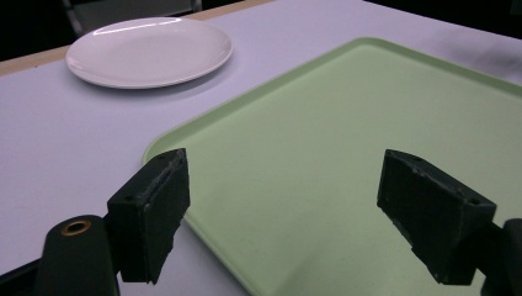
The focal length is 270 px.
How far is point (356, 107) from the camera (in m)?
0.29
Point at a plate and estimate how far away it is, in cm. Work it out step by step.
Pixel: (149, 51)
Edge pixels: (67, 53), (232, 53)
Size in pixels = 232 - 67 = 165 px
True size ~ 20.2 cm
Distance = focal length * true size / size in pixels = 270 * 20.2 / 165 = 33.1 cm
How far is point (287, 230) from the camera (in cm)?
18.0
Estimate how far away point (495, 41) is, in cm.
44.2
